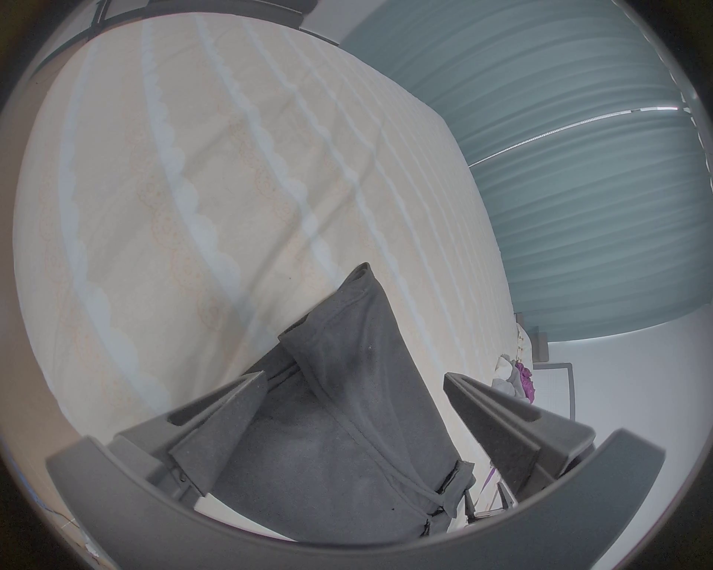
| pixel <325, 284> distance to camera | 15.5cm |
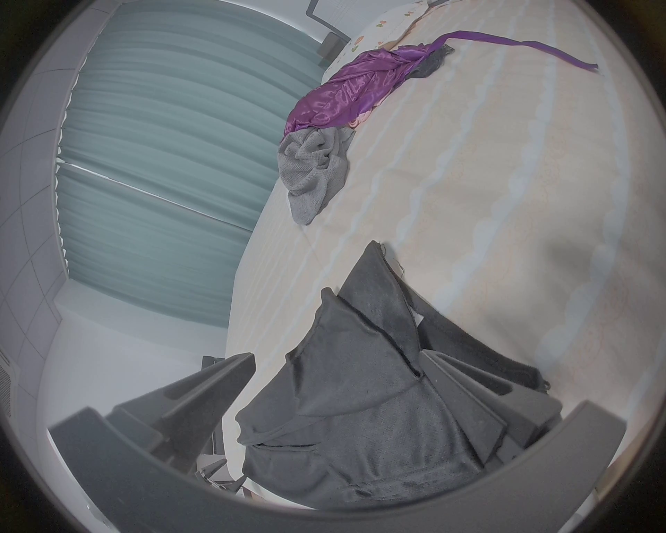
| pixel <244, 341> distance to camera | 57.6cm |
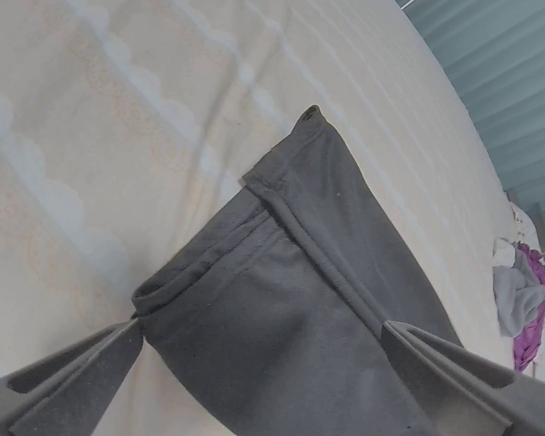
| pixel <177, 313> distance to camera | 10.7cm |
